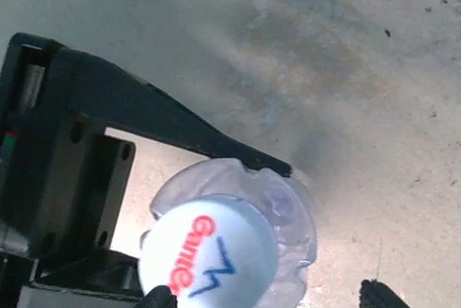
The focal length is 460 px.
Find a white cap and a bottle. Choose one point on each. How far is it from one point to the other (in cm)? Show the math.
White cap: at (210, 248), depth ~ 11.2 cm
Bottle: at (231, 238), depth ~ 11.3 cm
Offset across the image ~ 0.6 cm
Depth offset = 11.3 - 11.2 = 0.1 cm
Straight-line distance = sqrt(offset across the image**2 + depth offset**2) = sqrt(0.6**2 + 0.1**2) = 0.6 cm
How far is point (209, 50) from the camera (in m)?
0.308
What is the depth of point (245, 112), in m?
0.302
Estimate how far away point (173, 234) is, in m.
0.115
